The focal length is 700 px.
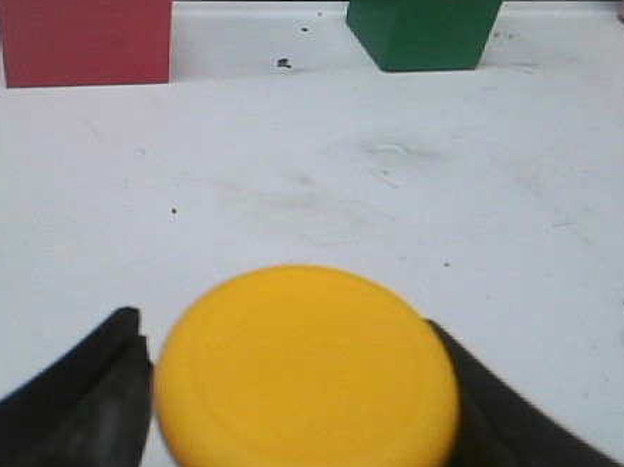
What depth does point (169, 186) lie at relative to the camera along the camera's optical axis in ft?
0.74

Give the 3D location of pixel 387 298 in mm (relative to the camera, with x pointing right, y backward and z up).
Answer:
(10, -97, -9)

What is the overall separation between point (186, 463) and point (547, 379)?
0.14 meters

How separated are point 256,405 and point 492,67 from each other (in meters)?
0.28

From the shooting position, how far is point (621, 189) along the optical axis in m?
0.27

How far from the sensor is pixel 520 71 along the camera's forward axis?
1.084 ft

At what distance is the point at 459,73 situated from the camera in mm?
319

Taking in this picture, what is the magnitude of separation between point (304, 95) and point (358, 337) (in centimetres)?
20.1

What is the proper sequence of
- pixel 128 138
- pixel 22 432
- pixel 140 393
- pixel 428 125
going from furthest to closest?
pixel 428 125 > pixel 128 138 > pixel 140 393 > pixel 22 432

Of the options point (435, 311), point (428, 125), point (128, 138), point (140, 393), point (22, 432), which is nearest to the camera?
point (22, 432)

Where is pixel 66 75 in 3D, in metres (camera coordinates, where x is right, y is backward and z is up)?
(-0.090, -0.251, 0.058)

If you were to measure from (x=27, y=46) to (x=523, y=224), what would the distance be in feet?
0.60

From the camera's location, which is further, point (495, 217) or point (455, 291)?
point (495, 217)

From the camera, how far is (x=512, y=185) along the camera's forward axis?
26.1 cm

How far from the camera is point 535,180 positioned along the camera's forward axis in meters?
0.27

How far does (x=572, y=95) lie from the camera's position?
322 millimetres

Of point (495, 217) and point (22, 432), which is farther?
point (495, 217)

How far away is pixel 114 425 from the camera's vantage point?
0.09 m

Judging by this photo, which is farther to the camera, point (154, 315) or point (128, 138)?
point (128, 138)

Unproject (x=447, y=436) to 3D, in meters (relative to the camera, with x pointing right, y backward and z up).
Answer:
(0.016, -0.085, -0.024)

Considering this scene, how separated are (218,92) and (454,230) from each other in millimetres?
106

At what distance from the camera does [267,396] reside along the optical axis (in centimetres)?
8.3

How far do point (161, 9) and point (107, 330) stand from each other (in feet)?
0.57
